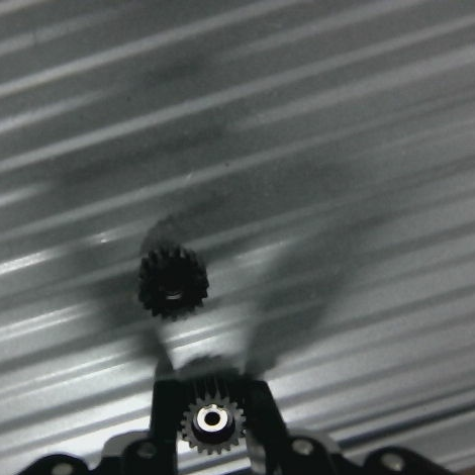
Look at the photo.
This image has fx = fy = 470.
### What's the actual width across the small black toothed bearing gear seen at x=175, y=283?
2.1 centimetres

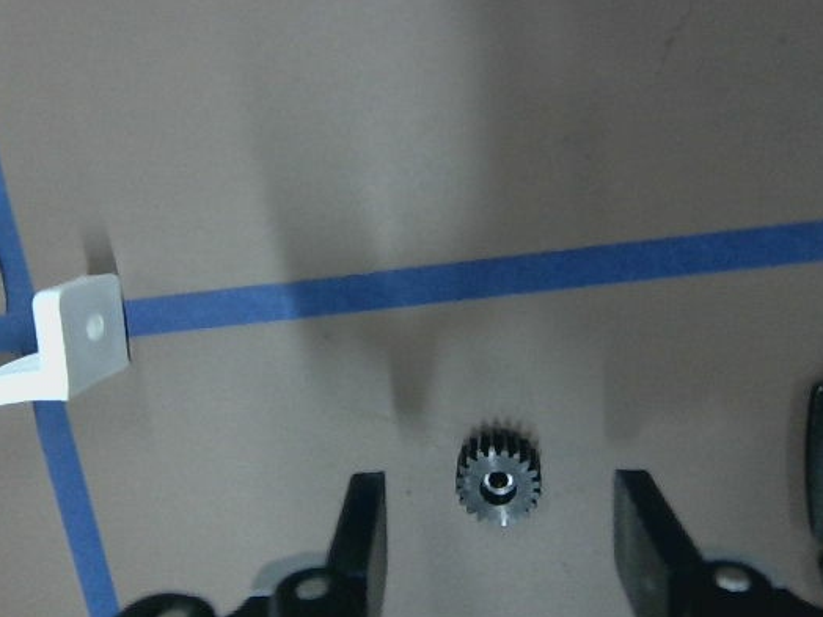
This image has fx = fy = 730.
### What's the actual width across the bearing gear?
2.1 centimetres

